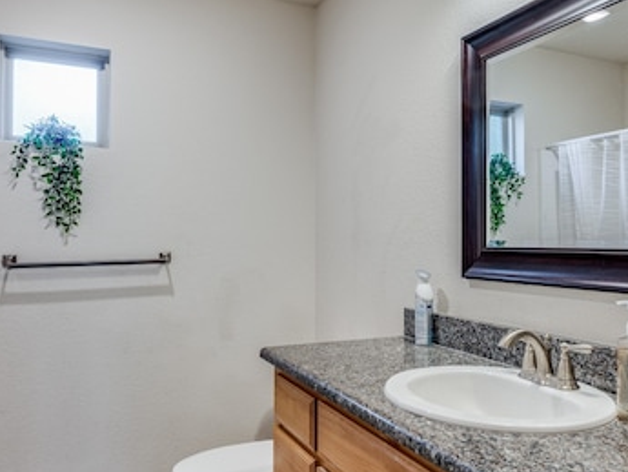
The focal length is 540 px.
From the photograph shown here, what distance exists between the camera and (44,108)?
2361 mm

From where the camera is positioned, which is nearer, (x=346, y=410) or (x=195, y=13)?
(x=346, y=410)

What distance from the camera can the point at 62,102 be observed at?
2384mm

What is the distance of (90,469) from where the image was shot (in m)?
2.31

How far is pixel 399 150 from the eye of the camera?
206cm

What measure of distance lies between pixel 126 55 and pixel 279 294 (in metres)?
1.29

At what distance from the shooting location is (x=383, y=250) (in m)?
2.16

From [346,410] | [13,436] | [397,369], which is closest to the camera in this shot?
[346,410]

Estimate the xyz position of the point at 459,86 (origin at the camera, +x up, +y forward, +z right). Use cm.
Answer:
(48, 176, 47)

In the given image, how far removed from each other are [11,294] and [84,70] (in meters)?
1.02

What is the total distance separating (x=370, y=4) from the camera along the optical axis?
2259mm

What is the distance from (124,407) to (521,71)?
204cm

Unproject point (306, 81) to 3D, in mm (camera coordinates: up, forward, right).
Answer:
(785, 2748, -36)

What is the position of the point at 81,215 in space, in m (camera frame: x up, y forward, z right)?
(0.08, 2.29, -0.98)

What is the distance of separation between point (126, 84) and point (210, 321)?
3.68ft

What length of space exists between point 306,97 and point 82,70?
1050 millimetres

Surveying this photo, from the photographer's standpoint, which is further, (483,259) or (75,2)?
(75,2)

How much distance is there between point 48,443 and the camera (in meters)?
2.24

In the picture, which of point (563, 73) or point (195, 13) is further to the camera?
point (195, 13)

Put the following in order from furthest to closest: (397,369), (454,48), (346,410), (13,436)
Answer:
(13,436)
(454,48)
(397,369)
(346,410)

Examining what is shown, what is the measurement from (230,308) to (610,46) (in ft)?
6.10

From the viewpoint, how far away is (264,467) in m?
2.01

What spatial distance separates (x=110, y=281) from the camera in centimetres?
234
